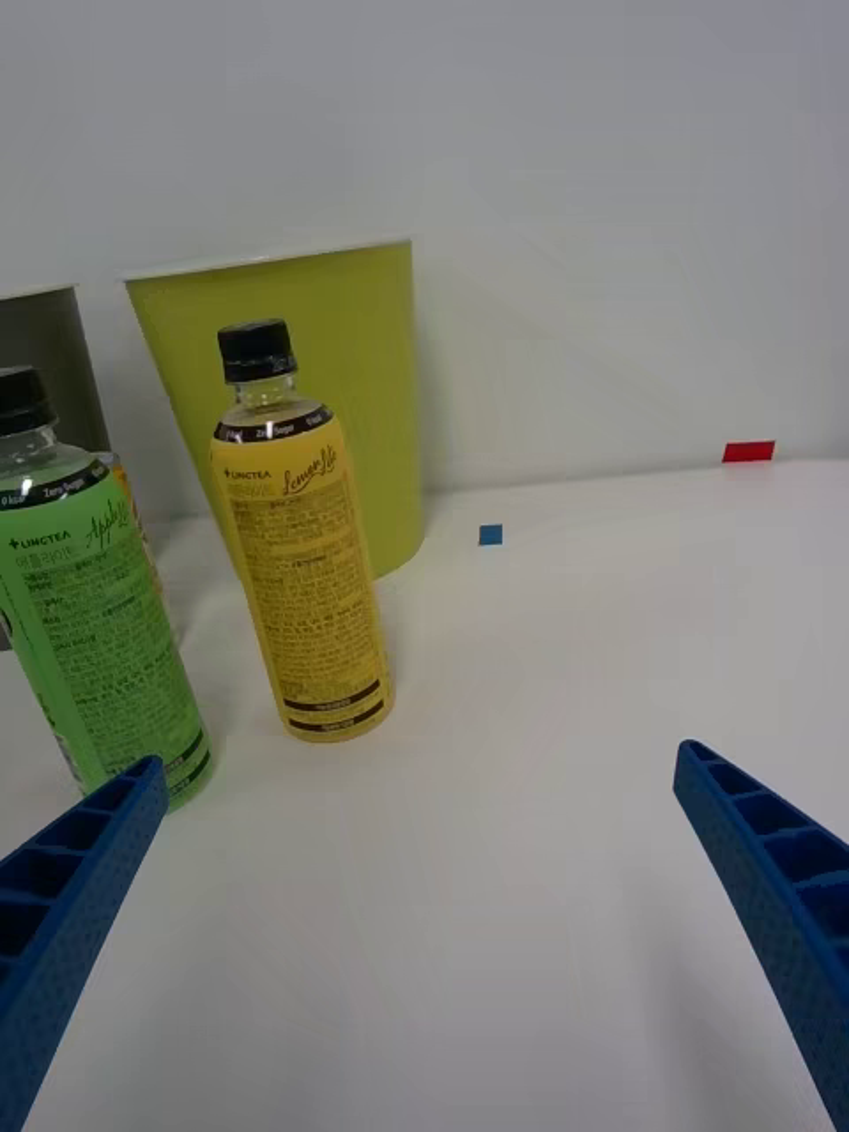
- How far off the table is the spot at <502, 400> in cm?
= 8.1
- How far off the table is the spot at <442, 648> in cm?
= 0.0
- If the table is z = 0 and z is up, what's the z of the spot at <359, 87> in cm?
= 33.0
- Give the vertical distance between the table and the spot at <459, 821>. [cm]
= 0.0
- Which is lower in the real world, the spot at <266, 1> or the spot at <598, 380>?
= spot at <598, 380>
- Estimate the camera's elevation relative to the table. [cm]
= 24.2
